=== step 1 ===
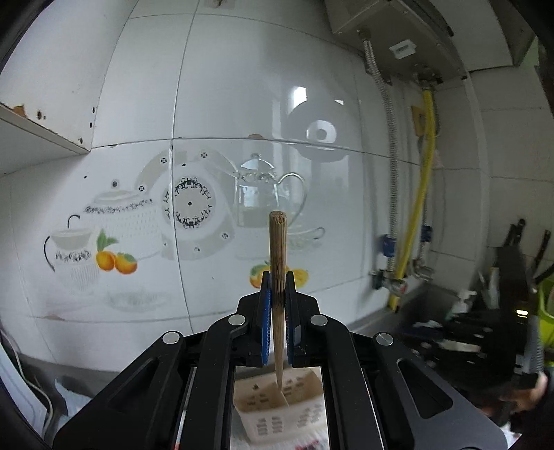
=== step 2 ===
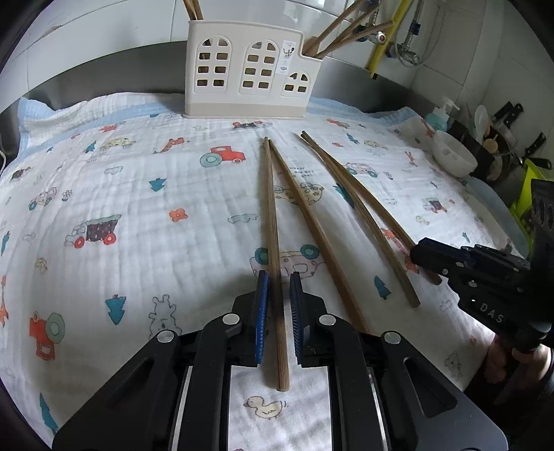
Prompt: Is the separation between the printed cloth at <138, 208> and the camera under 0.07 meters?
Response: no

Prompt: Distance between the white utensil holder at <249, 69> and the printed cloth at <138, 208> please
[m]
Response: 0.218 meters

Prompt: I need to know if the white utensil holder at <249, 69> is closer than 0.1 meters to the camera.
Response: no

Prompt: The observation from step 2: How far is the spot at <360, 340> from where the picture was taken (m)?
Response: 0.068 meters

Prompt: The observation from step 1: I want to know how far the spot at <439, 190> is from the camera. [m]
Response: 0.498 meters

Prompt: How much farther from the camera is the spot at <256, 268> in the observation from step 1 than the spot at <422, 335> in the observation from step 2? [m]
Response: 0.195 meters

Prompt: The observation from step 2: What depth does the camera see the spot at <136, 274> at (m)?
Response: 0.109 meters

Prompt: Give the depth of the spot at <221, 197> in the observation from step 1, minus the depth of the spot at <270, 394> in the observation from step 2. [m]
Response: 0.194 meters

